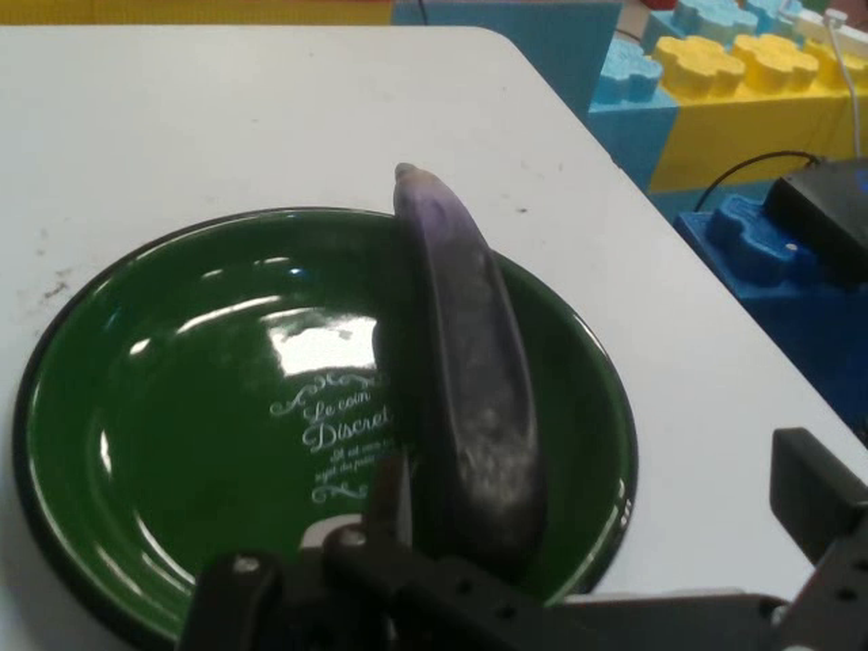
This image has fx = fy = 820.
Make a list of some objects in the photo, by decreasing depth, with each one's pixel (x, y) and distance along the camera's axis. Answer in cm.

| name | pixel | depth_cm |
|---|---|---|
| yellow toy block | [766, 94] | 121.5 |
| blue toy block | [628, 113] | 111.6 |
| blue toy block | [567, 44] | 99.2 |
| blue toy block | [818, 320] | 90.5 |
| black electronic device | [823, 206] | 86.3 |
| green plate | [220, 387] | 33.3 |
| purple eggplant | [482, 471] | 28.1 |

